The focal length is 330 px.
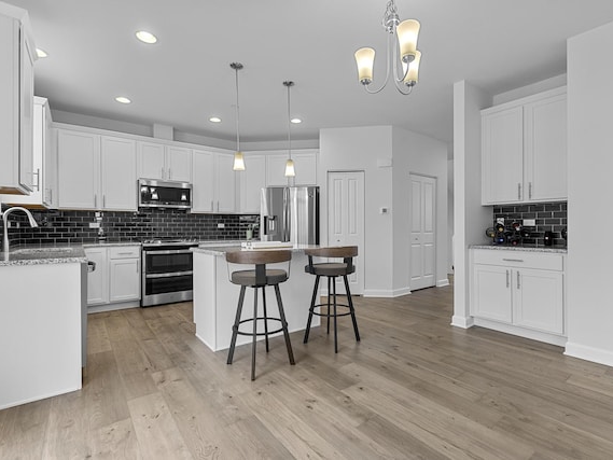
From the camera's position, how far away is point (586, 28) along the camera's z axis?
260cm

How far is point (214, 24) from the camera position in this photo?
2.62 meters

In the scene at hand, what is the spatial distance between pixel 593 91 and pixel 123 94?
15.5ft

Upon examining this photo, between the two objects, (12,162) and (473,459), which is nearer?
(473,459)

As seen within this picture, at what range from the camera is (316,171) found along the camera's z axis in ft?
18.1

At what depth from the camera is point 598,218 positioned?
259cm

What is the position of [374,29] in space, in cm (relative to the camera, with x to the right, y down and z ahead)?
(55, -162, 266)

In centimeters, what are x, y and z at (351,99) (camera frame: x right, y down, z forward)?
(57, -163, 413)

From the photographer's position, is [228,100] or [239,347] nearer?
[239,347]

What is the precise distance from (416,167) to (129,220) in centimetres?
459

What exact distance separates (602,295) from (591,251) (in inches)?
14.0

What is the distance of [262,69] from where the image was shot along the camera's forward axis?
3379 mm

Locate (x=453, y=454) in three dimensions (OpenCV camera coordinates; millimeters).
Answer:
(699, 1066, 1557)

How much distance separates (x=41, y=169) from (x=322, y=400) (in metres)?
3.58

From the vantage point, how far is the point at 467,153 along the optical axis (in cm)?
360

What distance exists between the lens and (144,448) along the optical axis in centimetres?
165

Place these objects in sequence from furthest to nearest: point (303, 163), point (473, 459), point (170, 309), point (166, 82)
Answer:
point (303, 163) → point (170, 309) → point (166, 82) → point (473, 459)

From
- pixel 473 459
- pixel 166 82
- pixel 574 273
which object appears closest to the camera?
pixel 473 459

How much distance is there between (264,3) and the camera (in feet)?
7.77

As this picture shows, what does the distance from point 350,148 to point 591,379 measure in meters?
3.97

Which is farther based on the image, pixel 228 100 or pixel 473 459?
pixel 228 100

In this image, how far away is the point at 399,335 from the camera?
3.28 meters

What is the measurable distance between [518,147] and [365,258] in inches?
100.0
